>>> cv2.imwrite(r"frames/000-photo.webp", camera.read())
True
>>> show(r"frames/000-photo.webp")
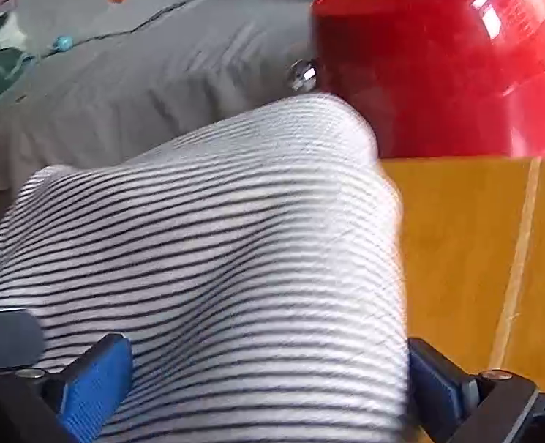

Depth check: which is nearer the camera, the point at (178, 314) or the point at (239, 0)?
The point at (178, 314) is in front.

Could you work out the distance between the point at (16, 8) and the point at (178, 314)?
About 208.8 centimeters.

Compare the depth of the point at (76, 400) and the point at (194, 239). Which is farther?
The point at (194, 239) is the farther one.

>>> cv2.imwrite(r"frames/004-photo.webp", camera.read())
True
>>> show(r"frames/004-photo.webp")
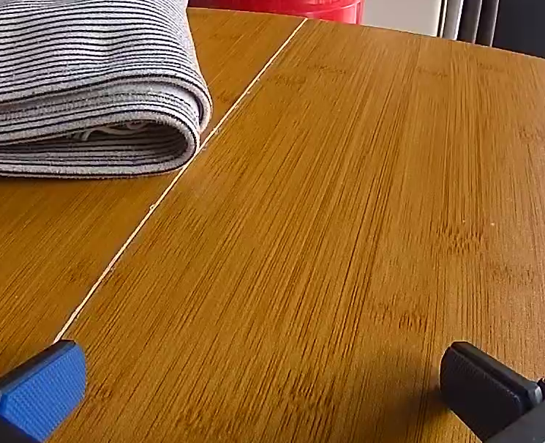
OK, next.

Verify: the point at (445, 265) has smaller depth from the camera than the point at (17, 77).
Yes

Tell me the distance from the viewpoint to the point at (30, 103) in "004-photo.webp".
Looks like 21.9 centimeters.

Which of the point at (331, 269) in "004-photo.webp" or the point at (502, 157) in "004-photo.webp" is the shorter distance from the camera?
The point at (331, 269) in "004-photo.webp", by the look of it.

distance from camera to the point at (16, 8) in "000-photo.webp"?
Looks like 180.1 centimeters.

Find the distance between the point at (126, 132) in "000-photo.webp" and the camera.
Around 106.4 centimeters.

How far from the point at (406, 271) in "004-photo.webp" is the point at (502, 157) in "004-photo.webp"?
It comes to 10.1 centimeters.

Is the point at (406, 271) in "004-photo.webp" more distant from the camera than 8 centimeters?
Yes

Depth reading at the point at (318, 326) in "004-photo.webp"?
I'd estimate 16.8 centimeters.

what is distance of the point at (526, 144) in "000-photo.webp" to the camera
45.7 centimeters or so.

